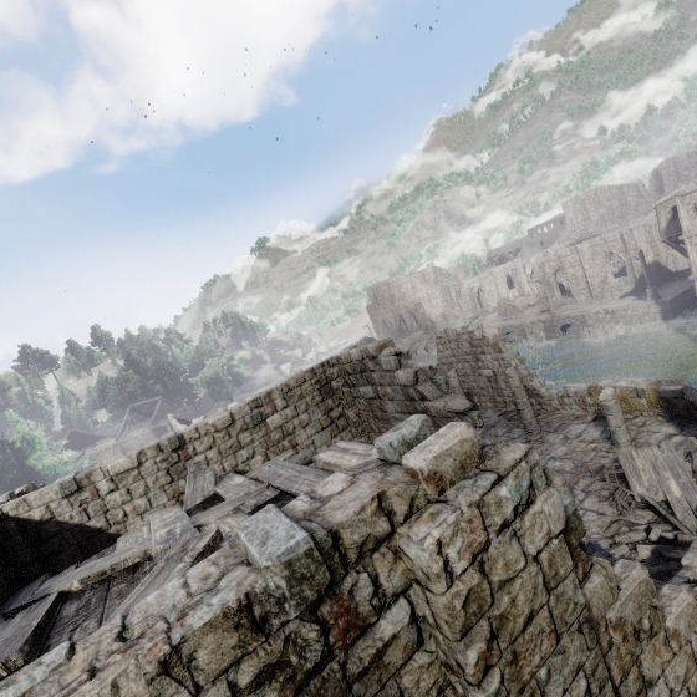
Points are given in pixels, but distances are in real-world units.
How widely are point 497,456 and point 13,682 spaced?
11.2 feet

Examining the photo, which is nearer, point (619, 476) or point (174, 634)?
point (174, 634)

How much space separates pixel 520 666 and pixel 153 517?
8540 millimetres

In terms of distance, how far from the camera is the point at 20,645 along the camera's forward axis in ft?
14.9

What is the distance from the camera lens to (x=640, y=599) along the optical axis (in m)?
4.05

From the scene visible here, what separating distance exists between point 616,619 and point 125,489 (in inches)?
422

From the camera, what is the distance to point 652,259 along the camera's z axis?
129ft

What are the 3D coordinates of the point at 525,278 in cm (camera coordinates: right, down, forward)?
(2600, -1016, 5828)

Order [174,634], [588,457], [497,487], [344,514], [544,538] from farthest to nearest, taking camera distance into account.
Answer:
1. [588,457]
2. [544,538]
3. [497,487]
4. [344,514]
5. [174,634]

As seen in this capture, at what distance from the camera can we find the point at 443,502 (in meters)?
2.85

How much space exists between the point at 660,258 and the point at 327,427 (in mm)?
43923

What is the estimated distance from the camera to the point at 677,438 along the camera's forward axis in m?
13.4

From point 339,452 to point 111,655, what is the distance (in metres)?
4.70

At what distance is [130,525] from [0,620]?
379cm

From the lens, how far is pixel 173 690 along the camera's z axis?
2.06 meters

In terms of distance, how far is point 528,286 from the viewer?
192 feet

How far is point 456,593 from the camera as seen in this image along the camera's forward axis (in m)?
2.59

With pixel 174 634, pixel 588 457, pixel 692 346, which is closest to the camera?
pixel 174 634

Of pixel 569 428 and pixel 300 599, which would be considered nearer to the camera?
pixel 300 599

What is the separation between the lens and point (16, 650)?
443 centimetres

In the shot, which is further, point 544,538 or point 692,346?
point 692,346

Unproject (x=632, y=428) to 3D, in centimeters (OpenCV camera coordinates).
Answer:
(1084, 310, 1495)

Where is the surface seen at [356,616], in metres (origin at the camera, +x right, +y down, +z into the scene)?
(0.05, 1.77, 2.57)
